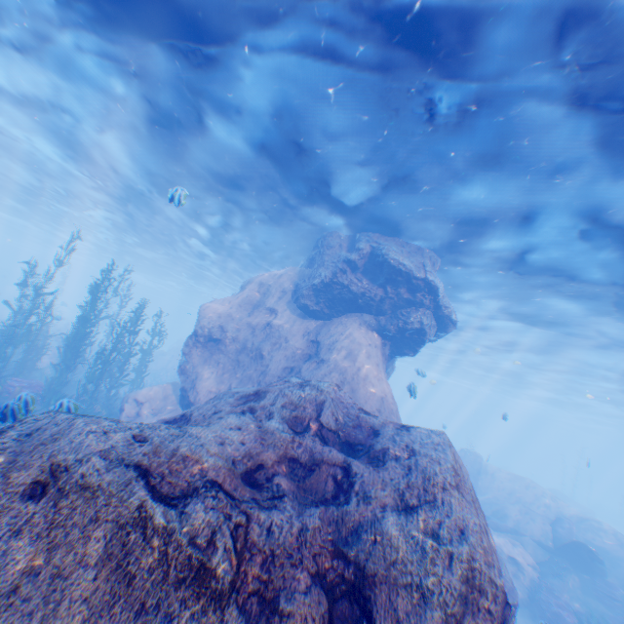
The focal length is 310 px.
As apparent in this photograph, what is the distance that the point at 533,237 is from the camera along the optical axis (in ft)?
37.0

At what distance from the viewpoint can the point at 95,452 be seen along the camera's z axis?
3.34m

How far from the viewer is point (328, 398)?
6902 millimetres

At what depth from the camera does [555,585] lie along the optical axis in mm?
14766

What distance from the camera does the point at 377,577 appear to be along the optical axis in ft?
12.3

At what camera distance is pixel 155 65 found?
9164mm

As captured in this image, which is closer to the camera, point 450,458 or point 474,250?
point 450,458

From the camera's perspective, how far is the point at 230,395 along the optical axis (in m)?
8.02

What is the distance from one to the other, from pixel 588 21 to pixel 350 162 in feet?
20.4

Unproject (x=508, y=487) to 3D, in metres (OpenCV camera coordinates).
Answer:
(14.45, 12.95, 22.95)

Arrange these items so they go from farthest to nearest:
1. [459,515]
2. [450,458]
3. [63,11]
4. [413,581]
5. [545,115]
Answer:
[63,11] > [545,115] > [450,458] > [459,515] > [413,581]

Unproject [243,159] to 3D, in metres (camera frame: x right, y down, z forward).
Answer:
(-2.70, -5.99, 12.26)

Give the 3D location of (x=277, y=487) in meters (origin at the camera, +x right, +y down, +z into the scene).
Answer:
(-0.50, 2.52, 4.50)

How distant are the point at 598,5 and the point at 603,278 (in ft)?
34.9

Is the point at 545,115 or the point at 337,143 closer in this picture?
the point at 545,115

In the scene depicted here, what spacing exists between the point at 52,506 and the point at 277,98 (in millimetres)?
10044

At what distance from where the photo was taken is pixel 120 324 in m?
14.4

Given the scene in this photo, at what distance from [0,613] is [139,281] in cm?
7114

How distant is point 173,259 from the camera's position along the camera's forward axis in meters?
34.2

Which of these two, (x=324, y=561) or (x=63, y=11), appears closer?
(x=324, y=561)

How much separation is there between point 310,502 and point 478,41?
8827mm

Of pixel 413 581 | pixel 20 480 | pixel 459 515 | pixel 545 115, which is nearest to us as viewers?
pixel 20 480

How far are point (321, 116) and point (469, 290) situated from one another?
12.7 meters
